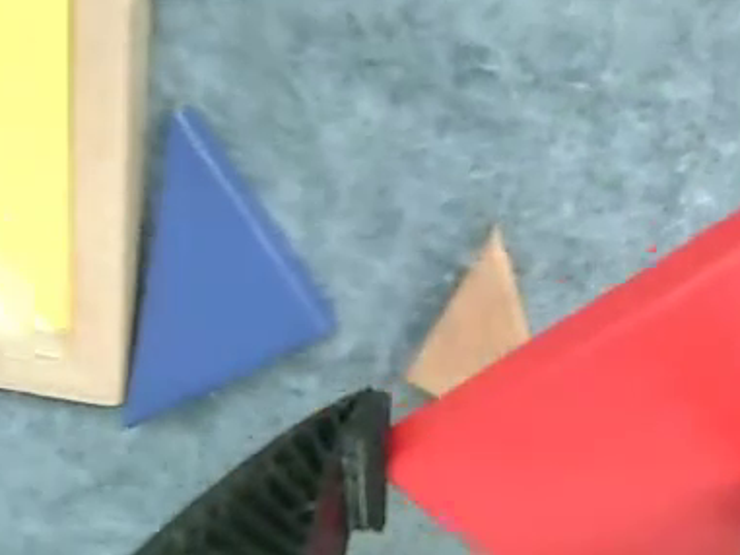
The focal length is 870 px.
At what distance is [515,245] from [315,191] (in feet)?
0.126

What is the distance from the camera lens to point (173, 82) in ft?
0.516

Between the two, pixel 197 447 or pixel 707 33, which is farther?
pixel 197 447

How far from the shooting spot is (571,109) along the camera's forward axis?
0.150 meters

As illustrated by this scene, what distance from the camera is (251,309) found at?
0.165m

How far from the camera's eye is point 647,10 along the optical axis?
0.142 m

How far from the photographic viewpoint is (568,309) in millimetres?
166

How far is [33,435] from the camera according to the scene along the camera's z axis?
0.623ft

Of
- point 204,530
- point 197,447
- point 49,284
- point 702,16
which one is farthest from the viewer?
point 197,447

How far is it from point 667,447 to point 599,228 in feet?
0.188

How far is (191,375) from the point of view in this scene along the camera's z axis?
172 mm

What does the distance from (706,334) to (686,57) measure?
0.208 feet

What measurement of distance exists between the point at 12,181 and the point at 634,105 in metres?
0.108

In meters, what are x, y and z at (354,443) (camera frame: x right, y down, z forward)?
(-0.002, 0.021, 0.111)

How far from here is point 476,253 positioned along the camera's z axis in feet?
0.535

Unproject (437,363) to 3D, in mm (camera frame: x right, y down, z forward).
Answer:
(13, 16, 164)

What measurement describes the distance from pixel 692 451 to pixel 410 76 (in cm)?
7.9

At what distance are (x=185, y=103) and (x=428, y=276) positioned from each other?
0.176 feet

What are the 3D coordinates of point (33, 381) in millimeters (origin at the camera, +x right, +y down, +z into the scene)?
(-64, 20, 176)

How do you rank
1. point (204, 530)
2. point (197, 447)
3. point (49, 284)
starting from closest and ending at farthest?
point (204, 530), point (49, 284), point (197, 447)

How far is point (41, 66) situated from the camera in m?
0.149

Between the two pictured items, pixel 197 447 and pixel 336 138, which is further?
pixel 197 447

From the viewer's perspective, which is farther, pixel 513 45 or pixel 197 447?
pixel 197 447
